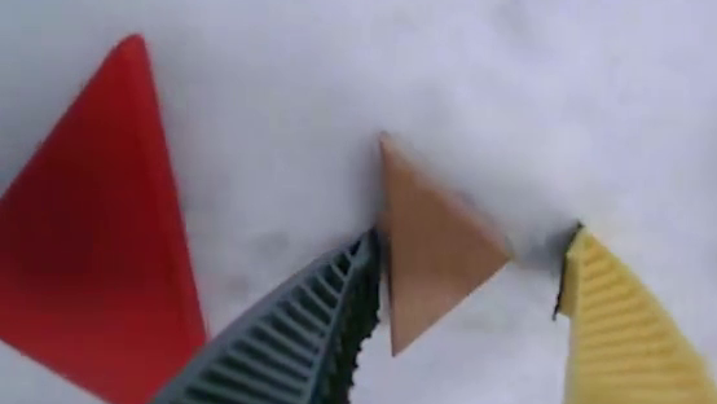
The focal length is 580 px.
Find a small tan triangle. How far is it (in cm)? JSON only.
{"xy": [432, 253], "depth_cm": 11.2}
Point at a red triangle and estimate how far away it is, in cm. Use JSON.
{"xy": [97, 253], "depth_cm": 10.7}
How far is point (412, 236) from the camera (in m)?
0.111
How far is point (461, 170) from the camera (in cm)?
11.1
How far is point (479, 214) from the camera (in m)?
0.114
